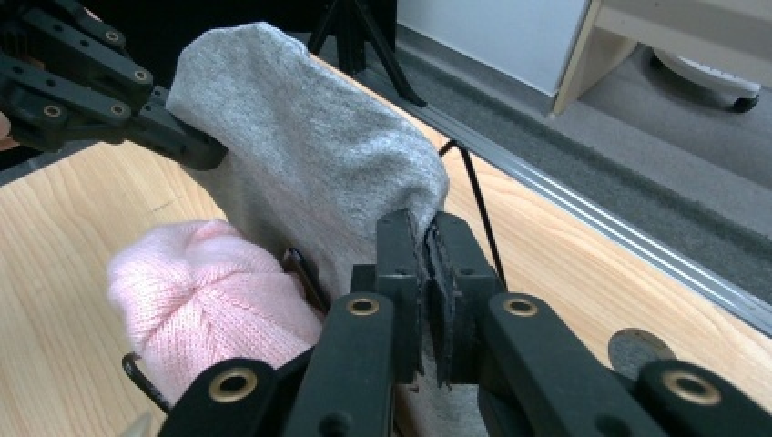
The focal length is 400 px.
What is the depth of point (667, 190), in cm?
115.1
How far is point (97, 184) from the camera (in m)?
0.417
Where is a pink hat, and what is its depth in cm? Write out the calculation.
Position in the image: (210, 295)
Edge pixels: (129, 341), (279, 266)
Size in pixels = √((279 − 129)² + (341 − 266)²) = 168 px
Actual size ≈ 5.5 cm
Distance from the camera = focal length × actual size ÷ size in pixels = 400 × 5.5 ÷ 168 = 13.1 cm
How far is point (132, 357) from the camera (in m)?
0.123
